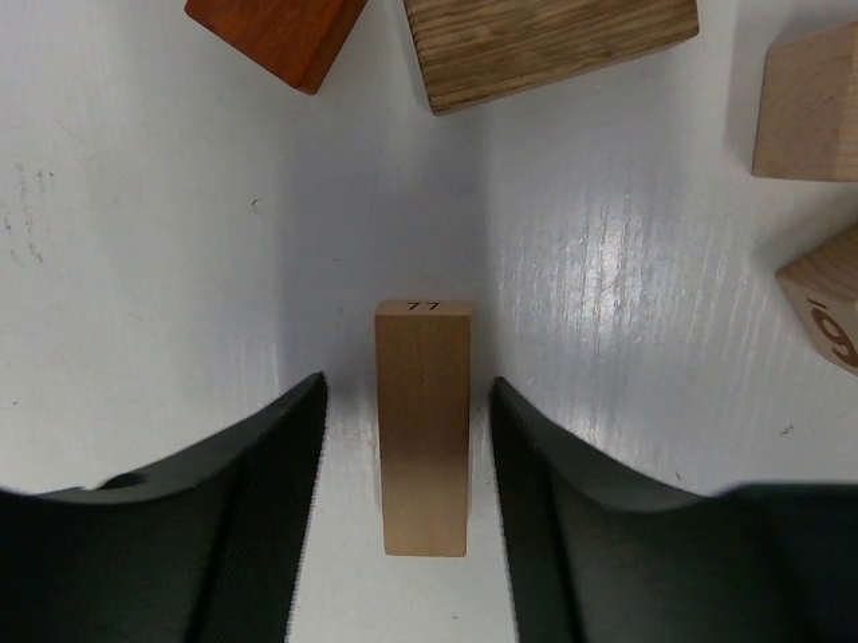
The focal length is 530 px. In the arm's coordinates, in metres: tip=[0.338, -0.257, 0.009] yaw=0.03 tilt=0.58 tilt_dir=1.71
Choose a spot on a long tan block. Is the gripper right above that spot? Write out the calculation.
Long tan block: at (424, 429)
Going straight down, the gripper lands at: (406, 387)
Offset right in the image: about 0.007 m
Offset up in the image: about -0.007 m
Image right, in the arm's axes = (cos(yaw), sin(yaw)) = (cos(0.03), sin(0.03)) = (1.000, 0.030)
Image up, in the arm's axes = (-sin(yaw), cos(yaw)) = (-0.030, 1.000)
Move = offset right * image right + offset up * image up = 0.007 * (1.000, 0.030) + (-0.007) * (-0.030, 1.000) = (0.007, -0.007) m
Goal = tip + move = (0.338, -0.257) + (0.007, -0.007) = (0.345, -0.264) m
Distance to move = sqrt(0.007^2 + (-0.007)^2) = 0.010 m
Lined up (within 0.02 m)? 0.010 < 0.02, so yes
